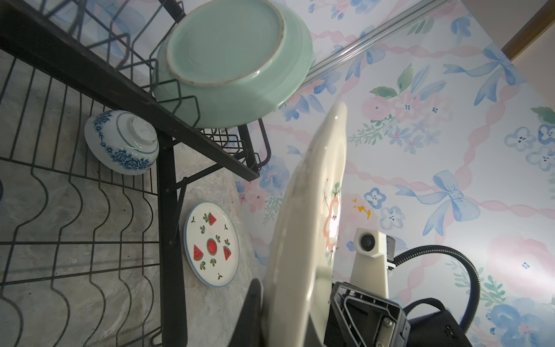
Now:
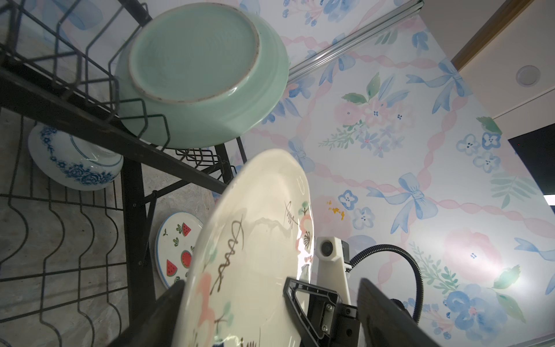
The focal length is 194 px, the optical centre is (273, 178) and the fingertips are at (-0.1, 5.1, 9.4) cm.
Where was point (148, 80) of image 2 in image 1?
[182, 67]
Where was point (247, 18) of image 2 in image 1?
[272, 5]
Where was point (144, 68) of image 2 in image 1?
[179, 56]
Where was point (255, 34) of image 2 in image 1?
[280, 19]
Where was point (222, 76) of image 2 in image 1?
[247, 61]
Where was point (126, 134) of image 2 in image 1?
[163, 109]
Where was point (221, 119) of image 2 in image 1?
[246, 100]
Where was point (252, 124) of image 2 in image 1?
[275, 105]
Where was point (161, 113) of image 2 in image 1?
[193, 94]
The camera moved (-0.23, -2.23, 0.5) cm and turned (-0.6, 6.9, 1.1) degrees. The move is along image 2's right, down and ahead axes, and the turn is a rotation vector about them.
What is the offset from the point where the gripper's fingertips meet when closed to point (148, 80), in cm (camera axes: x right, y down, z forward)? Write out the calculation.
Same point in image 1: (182, 67)
Lens distortion: small
With the camera's turn undone = (182, 67) rotated by (0.6, -6.9, -1.1) degrees = (149, 59)
Disparity in y = 59 - 80 = -21 px
Pixels from centre = 59 - 178 = -119 px
Depth = (focal length * move down - pixels from centre * move ahead) / disparity = (194 * (-2.23) - (-119) * 0.5) / (-21) = (-432.62 - (-59.5)) / (-21) = -373.12 / (-21) = 17.8 cm
Right of the camera ~ -11.5 cm
Down from the camera ~ -8.4 cm
From the fingertips = (right, down, depth) - fingertips = (-11.5, -8.4, 17.8) - (-0.1, 5.1, 9.4) = (-11.4, -13.5, 8.4) cm
Between the fingers? no
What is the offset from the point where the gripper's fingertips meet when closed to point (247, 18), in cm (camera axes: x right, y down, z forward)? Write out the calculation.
Same point in image 1: (272, 5)
Lens distortion: small, but non-square pixels can throw off triangulation
Estimated depth ~ 21.5 cm
Right of the camera ~ -2.9 cm
Down from the camera ~ -16.6 cm
From the fingertips = (right, down, depth) - fingertips = (-2.9, -16.6, 21.5) - (-0.1, 5.1, 9.4) = (-2.8, -21.7, 12.1) cm
Between the fingers? no
